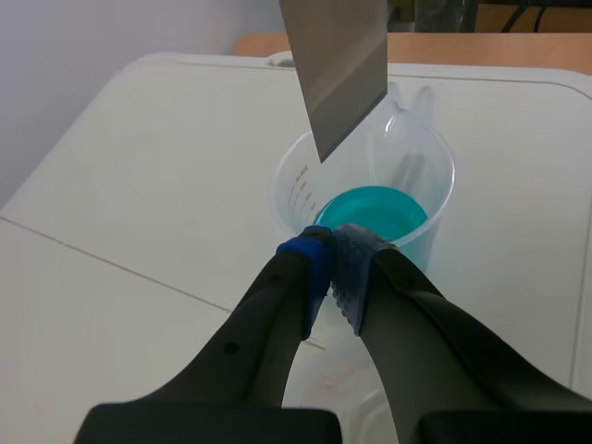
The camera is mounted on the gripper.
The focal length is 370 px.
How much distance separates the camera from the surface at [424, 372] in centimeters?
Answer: 7.7 cm
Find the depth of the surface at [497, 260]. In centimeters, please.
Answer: 23.3 cm
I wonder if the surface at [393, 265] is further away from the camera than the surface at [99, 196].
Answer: no
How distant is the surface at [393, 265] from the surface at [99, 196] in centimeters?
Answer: 37.1 cm
